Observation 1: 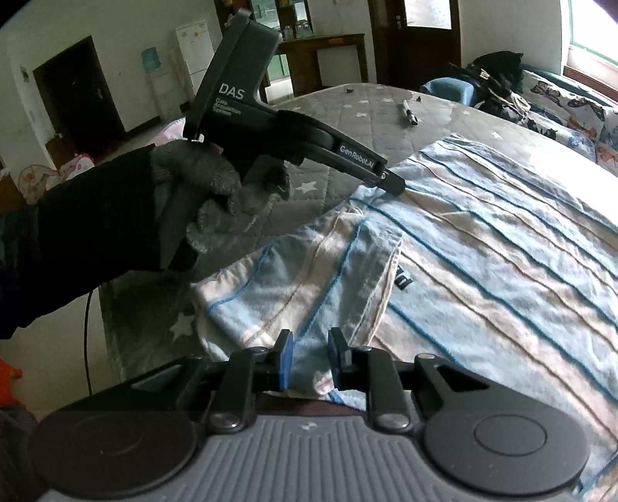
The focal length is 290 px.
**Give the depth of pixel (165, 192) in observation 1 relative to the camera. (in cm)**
18.6 cm.

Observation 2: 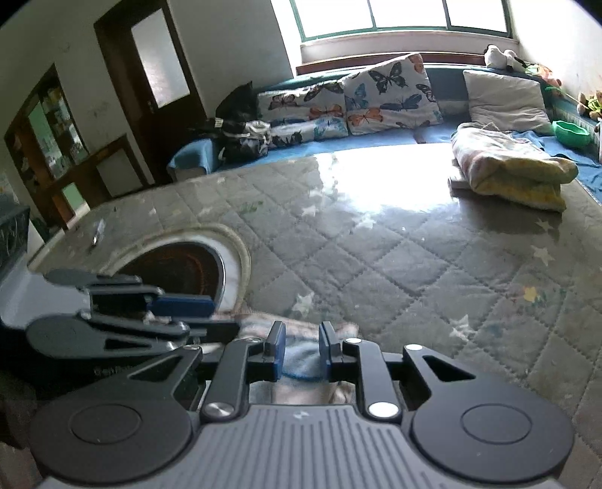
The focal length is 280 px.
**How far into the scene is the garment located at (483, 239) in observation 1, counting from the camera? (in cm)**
22.2 cm.

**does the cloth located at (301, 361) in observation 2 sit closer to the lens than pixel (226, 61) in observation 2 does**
Yes.

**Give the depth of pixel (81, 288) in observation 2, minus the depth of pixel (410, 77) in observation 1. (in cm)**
-179.1 cm.

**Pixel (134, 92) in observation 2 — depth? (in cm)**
191.0 cm.

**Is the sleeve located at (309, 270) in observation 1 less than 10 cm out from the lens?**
No.

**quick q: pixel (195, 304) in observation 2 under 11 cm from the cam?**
No.

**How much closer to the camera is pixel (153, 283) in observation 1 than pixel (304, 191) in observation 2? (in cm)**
13.9 cm.

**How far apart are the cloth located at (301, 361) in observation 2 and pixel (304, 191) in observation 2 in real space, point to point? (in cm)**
28.6 cm.

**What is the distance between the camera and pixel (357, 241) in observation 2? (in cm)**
28.0 cm.

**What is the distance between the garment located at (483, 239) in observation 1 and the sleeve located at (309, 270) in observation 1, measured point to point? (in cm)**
15.6 cm.

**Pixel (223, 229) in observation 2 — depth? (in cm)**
36.0 cm.

